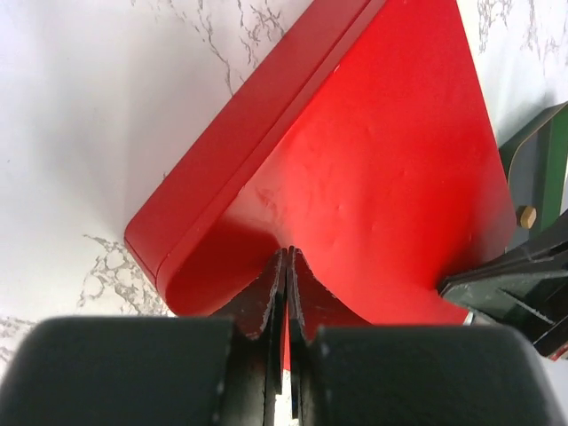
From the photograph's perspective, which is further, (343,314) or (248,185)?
(248,185)

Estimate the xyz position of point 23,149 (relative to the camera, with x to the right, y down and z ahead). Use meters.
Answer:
(-0.109, -0.027, 0.141)

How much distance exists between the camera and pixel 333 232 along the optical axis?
0.163 meters

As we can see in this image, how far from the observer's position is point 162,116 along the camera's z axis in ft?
0.557

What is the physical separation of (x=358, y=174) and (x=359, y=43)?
0.056 metres

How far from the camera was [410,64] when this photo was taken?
0.166 m

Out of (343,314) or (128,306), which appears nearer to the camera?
(343,314)

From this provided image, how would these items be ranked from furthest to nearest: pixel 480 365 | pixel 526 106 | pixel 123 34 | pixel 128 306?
pixel 526 106
pixel 128 306
pixel 123 34
pixel 480 365

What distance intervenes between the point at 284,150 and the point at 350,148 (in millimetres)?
36

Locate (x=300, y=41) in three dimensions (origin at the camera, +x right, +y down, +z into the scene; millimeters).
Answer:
(6, -89, 178)

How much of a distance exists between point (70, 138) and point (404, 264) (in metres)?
0.186

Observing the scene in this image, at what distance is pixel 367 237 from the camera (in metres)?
0.181

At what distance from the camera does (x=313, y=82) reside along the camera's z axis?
0.143 meters

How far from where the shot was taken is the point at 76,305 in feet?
0.551

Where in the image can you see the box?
(540,151)

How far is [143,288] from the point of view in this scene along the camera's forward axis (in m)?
0.186

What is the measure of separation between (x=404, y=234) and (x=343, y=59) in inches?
4.16

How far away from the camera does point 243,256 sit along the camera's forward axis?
5.39 inches
